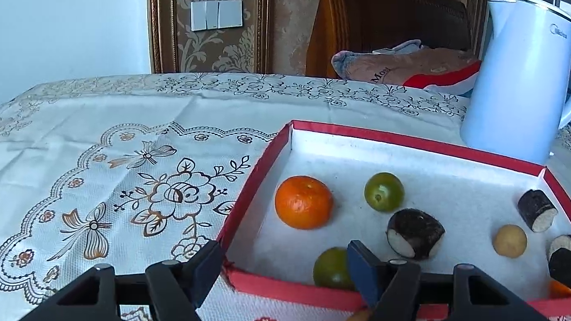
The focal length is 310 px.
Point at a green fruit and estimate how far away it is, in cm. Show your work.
Location: (383, 190)
Edges: (384, 172), (384, 211)
Size in pixels = 211 - 172 = 39 px
Real size: about 3.2 cm
Depth = focal length * real size / size in pixels = 310 * 3.2 / 39 = 25.4 cm
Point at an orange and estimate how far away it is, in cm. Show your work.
Location: (303, 200)
Edges: (274, 202), (333, 202)
Size in pixels = 333 - 274 = 59 px
Real size: about 4.2 cm
Depth = focal length * real size / size in pixels = 310 * 4.2 / 59 = 22.1 cm
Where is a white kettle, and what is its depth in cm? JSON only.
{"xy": [517, 110], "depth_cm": 30.4}
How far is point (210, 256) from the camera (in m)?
0.120
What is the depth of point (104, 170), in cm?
28.5
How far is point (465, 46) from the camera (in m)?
2.002
